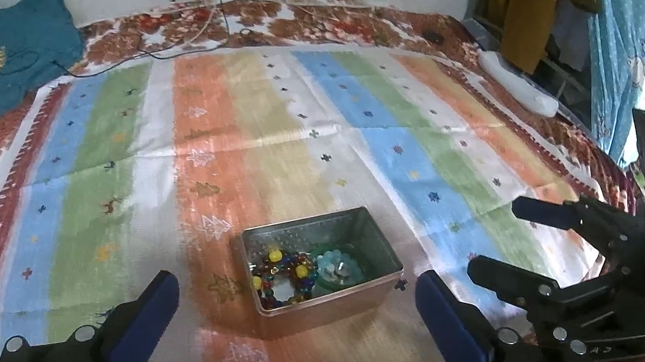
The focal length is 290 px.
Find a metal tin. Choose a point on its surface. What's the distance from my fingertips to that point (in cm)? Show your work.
Where the fingertips would meet: pixel (295, 269), depth: about 13.1 cm
Metal tin: pixel (343, 228), depth: about 32.8 cm
Ahead = object depth - fingertip depth = 32.8 - 13.1 = 19.7 cm
Right of the fingertips: about 5.3 cm
Down from the fingertips: about 0.5 cm
Total distance = sqrt(ahead^2 + right^2 + down^2) = sqrt(19.7^2 + 5.3^2 + 0.5^2) = 20.4 cm
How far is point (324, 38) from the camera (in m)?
0.862
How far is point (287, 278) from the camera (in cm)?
31.4
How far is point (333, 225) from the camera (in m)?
0.321
